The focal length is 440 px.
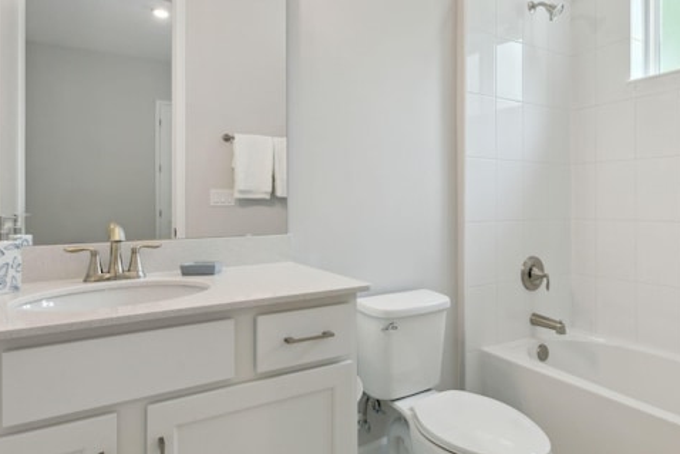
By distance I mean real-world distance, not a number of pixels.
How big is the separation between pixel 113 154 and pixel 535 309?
77.8 inches

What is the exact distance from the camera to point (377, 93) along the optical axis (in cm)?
172

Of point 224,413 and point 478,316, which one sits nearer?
point 224,413

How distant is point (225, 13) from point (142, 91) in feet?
1.24

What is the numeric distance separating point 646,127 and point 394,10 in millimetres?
1340

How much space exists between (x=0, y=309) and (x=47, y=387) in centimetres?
24

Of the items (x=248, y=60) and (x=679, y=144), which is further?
(x=679, y=144)

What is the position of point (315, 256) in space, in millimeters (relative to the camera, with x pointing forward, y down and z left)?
(1638, 108, 89)

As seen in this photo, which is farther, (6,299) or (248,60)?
(248,60)

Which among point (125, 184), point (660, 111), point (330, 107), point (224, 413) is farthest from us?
point (660, 111)

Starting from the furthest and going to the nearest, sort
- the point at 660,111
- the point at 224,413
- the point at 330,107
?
the point at 660,111
the point at 330,107
the point at 224,413

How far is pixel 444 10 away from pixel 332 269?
49.0 inches

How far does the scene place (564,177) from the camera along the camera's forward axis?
2.31 meters

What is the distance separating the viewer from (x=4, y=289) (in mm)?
1079

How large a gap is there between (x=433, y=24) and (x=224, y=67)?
958 mm

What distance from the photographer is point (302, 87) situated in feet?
5.14

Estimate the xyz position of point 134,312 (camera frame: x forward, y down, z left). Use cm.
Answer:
(87, 16, 39)

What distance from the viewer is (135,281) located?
122cm

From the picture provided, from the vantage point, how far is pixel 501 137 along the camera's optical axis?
2.01m

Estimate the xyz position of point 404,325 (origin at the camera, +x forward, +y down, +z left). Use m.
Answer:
(1.56, 0.35, -0.23)

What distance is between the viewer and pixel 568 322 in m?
2.36

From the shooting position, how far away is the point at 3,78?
3.86 feet

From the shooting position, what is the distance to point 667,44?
1.99 meters
